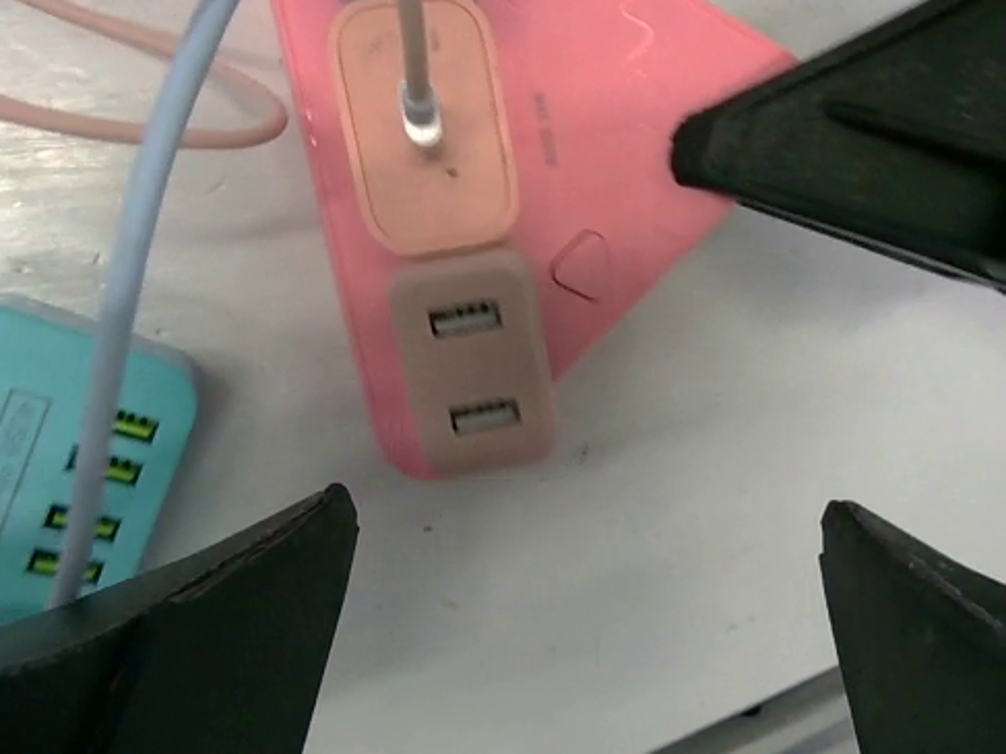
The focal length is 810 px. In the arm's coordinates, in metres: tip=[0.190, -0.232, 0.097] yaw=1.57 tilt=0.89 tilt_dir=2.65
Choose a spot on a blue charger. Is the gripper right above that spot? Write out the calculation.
Blue charger: pixel (27, 352)
Where the gripper would land: (440, 444)
Error right in the image: about -0.090 m
Error up in the image: about 0.028 m
Image right, in the arm's axes = (cos(yaw), sin(yaw)) = (cos(1.57), sin(1.57)) = (0.001, 1.000)
Image up, in the arm's axes = (-sin(yaw), cos(yaw)) = (-1.000, 0.001)
Move = error right * image right + error up * image up = -0.090 * (0.001, 1.000) + 0.028 * (-1.000, 0.001) = (-0.028, -0.090) m
Goal = tip + move = (0.190, -0.232) + (-0.028, -0.090) = (0.162, -0.322) m
Distance to move = sqrt((-0.028)^2 + (-0.090)^2) = 0.094 m
Lined up (within 0.02 m)? 0.094 >= 0.02, so no
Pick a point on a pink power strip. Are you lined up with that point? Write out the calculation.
Pink power strip: pixel (610, 52)
Where the gripper would land: (440, 444)
Error right in the image: about 0.024 m
Error up in the image: about 0.094 m
Image right, in the arm's axes = (cos(yaw), sin(yaw)) = (cos(1.57), sin(1.57)) = (0.001, 1.000)
Image up, in the arm's axes = (-sin(yaw), cos(yaw)) = (-1.000, 0.001)
Move = error right * image right + error up * image up = 0.024 * (0.001, 1.000) + 0.094 * (-1.000, 0.001) = (-0.094, 0.024) m
Goal = tip + move = (0.190, -0.232) + (-0.094, 0.024) = (0.096, -0.208) m
Distance to move = sqrt((-0.094)^2 + 0.024^2) = 0.097 m
Lined up (within 0.02 m)? 0.097 >= 0.02, so no
